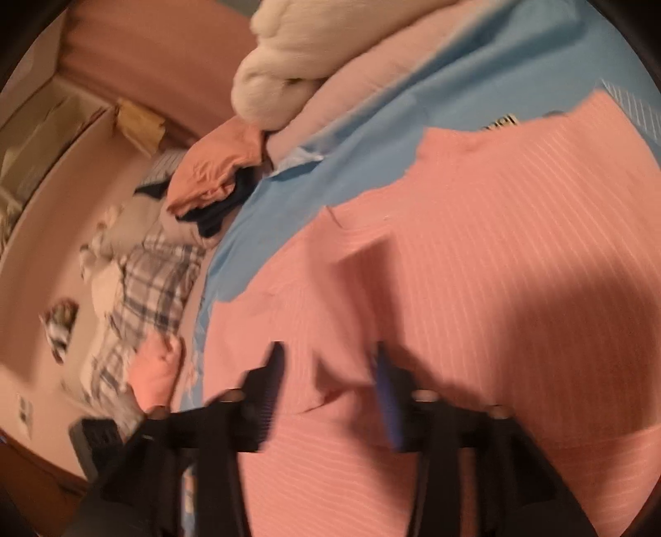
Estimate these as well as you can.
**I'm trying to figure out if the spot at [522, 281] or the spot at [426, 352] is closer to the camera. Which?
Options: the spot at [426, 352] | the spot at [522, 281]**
the spot at [522, 281]

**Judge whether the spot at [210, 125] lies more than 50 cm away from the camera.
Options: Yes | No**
Yes

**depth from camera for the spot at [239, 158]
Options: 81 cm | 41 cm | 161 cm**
41 cm

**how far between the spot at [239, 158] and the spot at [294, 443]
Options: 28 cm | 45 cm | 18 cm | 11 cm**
45 cm

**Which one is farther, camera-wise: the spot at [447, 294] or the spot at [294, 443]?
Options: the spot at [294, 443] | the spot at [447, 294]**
the spot at [294, 443]

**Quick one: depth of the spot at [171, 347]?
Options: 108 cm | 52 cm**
52 cm

